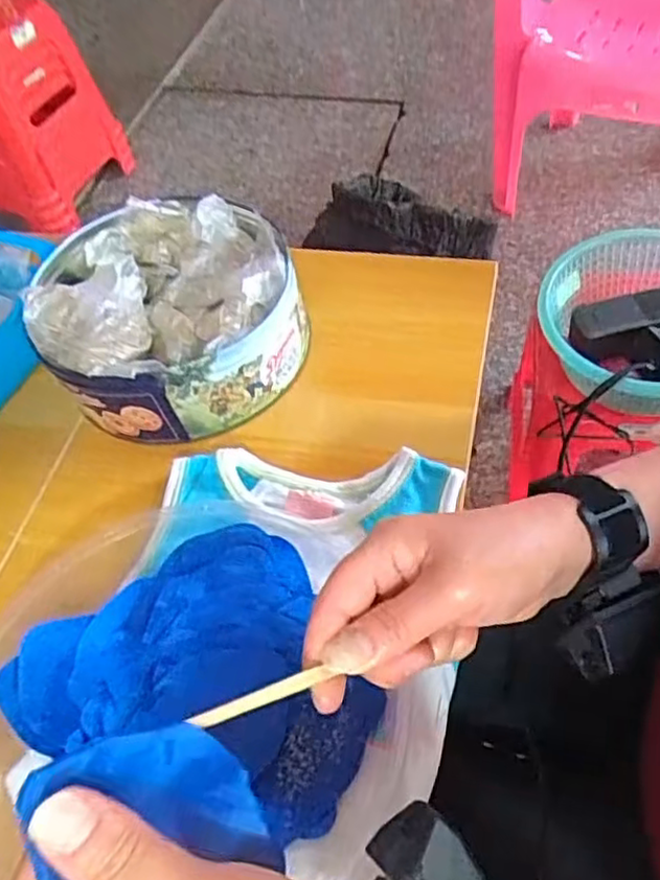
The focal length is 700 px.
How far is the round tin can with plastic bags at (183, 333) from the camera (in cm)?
53.4
